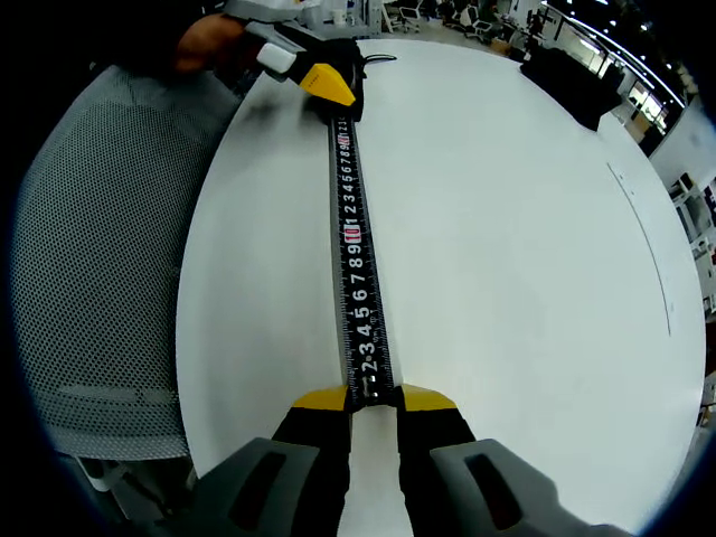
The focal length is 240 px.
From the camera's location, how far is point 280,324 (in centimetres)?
13.8

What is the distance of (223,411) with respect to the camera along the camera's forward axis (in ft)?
0.39

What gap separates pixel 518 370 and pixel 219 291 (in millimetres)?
213

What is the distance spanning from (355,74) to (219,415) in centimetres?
29.0

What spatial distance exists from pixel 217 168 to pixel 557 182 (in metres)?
0.36

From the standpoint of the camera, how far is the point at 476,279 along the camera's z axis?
147mm

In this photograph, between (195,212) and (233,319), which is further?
(195,212)

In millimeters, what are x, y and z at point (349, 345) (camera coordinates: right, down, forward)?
(-10, 37, 121)

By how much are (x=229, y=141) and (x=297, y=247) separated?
0.597 feet

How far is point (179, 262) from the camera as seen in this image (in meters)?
0.17

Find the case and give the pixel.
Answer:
(346, 58)

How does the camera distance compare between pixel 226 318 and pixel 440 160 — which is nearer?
pixel 226 318

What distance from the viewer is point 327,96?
15.9cm

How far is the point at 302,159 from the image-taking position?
0.19m

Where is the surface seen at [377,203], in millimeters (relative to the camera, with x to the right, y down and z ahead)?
(7, -52, 168)

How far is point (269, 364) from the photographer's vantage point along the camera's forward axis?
0.13 meters

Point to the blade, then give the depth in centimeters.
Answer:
(356,245), 14.0 centimeters

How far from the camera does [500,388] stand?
0.12 metres

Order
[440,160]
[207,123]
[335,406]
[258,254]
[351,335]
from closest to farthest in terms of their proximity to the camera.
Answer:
1. [335,406]
2. [351,335]
3. [258,254]
4. [440,160]
5. [207,123]
